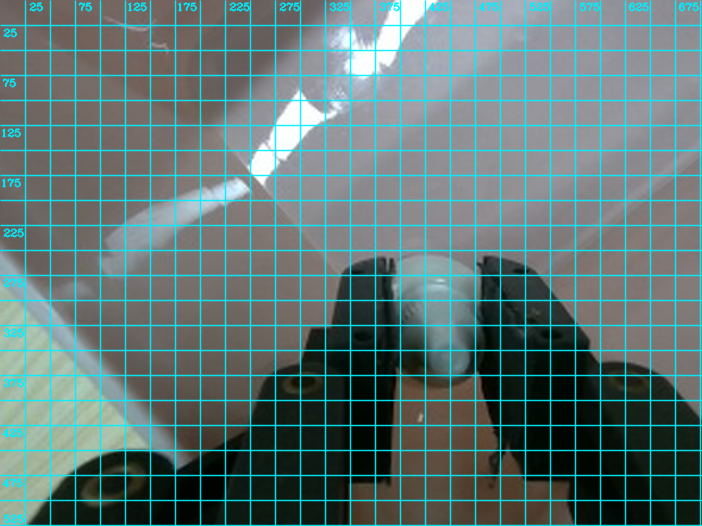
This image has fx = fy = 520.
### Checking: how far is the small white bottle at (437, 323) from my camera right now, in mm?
87 mm

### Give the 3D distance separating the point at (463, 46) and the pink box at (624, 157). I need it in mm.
69 mm

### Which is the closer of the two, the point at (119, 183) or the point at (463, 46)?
The point at (119, 183)

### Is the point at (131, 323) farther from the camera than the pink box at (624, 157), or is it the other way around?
The pink box at (624, 157)

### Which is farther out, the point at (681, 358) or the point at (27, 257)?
The point at (681, 358)

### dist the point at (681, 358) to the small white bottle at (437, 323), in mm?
143 mm

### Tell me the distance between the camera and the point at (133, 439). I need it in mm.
212 mm

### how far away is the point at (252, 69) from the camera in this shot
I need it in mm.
185 mm

